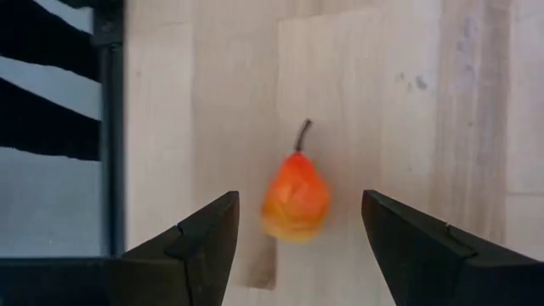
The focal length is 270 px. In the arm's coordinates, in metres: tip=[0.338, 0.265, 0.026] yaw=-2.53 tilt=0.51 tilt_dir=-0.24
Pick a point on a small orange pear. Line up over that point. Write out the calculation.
Small orange pear: pixel (295, 197)
Going straight down, the gripper lands at: (299, 200)
Gap right in the picture ≈ -0.002 m
Gap up in the picture ≈ 0.001 m
Picture right, in the arm's axes = (cos(yaw), sin(yaw)) = (cos(-2.53), sin(-2.53)) = (-0.819, -0.574)
Picture up, in the arm's axes = (-sin(yaw), cos(yaw)) = (0.574, -0.819)
Move = gap right × picture right + gap up × picture up = -0.002 × (-0.819, -0.574) + 0.001 × (0.574, -0.819) = (0.002, 0.000) m
Goal = tip + move = (0.338, 0.265) + (0.002, 0.000) = (0.340, 0.265) m
Length of the move = √(0.002² + 0.000²) = 0.002 m
Lined up before moving (within 0.02 m)? 0.002 < 0.02, so yes
